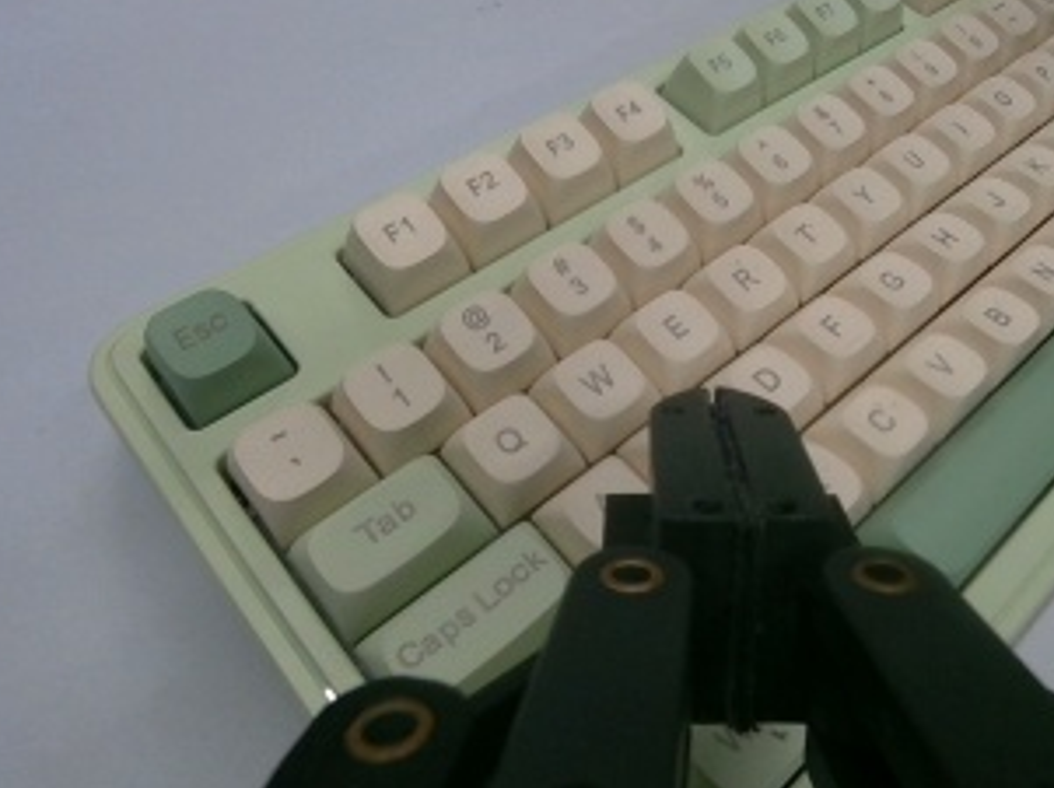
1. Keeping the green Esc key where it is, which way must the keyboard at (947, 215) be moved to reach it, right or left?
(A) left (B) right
A
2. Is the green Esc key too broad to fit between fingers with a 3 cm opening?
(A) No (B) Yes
A
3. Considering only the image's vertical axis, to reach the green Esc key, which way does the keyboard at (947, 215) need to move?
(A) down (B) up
A
